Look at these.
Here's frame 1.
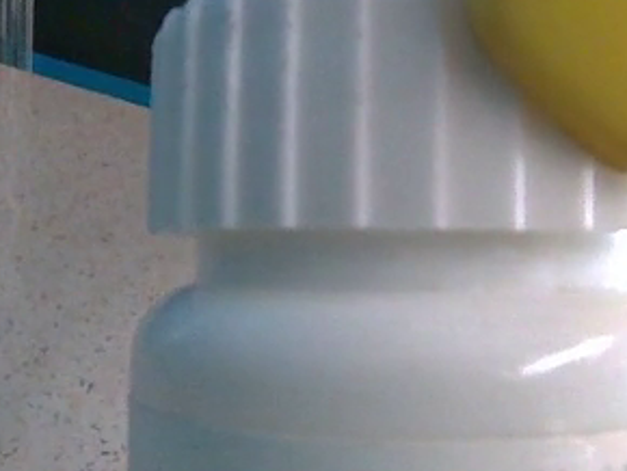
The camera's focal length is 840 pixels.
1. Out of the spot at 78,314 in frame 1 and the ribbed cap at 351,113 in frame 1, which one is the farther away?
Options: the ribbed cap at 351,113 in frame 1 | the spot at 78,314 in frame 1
the spot at 78,314 in frame 1
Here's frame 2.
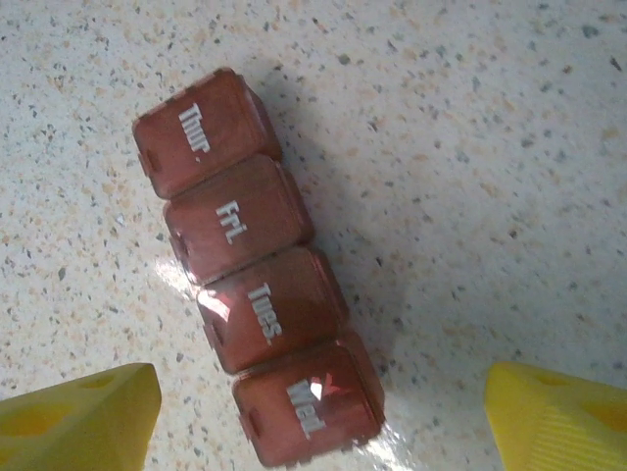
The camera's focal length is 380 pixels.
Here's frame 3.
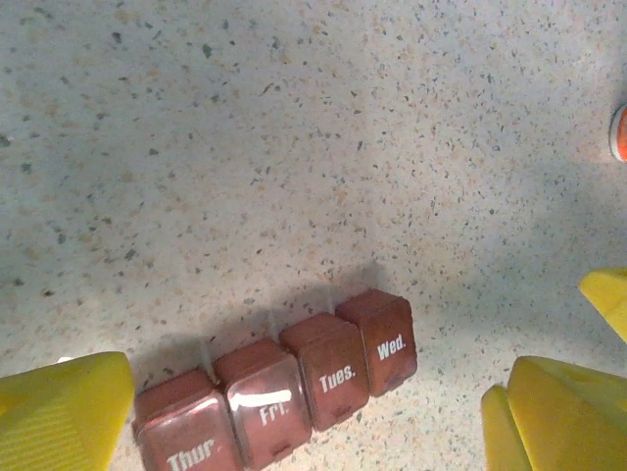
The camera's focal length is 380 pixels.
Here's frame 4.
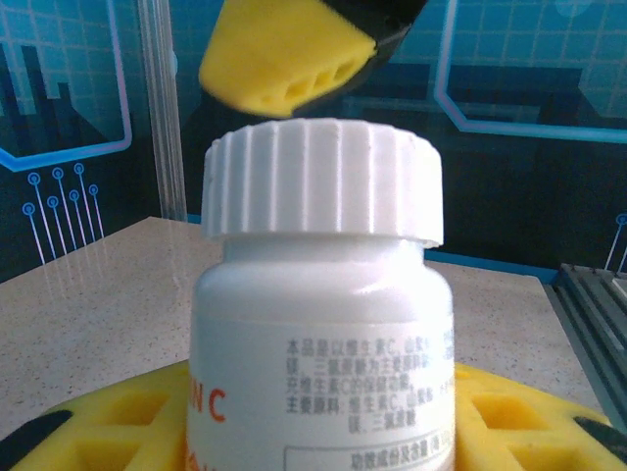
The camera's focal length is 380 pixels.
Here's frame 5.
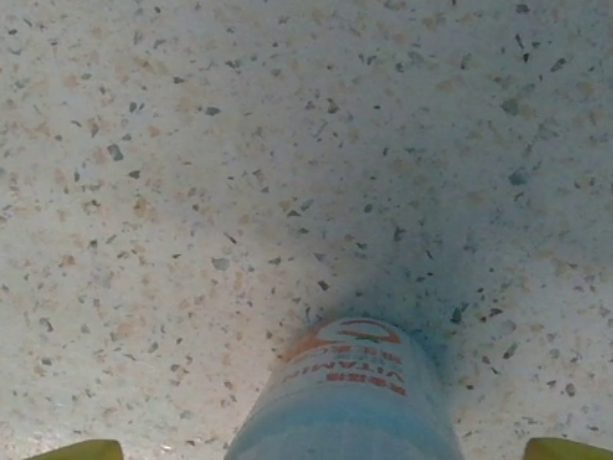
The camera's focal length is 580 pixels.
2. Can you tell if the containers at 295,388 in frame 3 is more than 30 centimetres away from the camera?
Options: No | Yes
No
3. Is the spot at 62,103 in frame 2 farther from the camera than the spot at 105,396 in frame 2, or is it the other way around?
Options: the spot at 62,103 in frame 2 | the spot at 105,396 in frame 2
the spot at 62,103 in frame 2
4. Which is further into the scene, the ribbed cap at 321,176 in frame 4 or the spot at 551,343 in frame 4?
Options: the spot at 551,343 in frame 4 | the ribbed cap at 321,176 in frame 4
the spot at 551,343 in frame 4
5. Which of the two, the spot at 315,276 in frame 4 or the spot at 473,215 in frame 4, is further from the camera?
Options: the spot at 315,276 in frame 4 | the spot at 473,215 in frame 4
the spot at 473,215 in frame 4
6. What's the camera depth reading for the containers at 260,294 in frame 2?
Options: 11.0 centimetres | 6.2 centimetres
11.0 centimetres
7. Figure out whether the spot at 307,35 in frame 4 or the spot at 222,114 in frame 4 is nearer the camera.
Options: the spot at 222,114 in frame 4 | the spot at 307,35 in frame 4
the spot at 307,35 in frame 4
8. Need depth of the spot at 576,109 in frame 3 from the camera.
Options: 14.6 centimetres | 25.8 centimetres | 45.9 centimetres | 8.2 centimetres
25.8 centimetres
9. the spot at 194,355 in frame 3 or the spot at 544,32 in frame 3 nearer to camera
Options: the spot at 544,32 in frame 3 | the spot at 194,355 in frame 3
the spot at 194,355 in frame 3
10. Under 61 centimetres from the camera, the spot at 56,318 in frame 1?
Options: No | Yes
Yes
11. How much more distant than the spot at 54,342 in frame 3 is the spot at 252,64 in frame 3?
2.2 centimetres
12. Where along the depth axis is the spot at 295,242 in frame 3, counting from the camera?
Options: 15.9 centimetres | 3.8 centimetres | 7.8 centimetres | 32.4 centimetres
15.9 centimetres
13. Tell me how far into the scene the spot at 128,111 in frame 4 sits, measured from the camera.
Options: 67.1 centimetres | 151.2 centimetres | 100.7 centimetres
67.1 centimetres
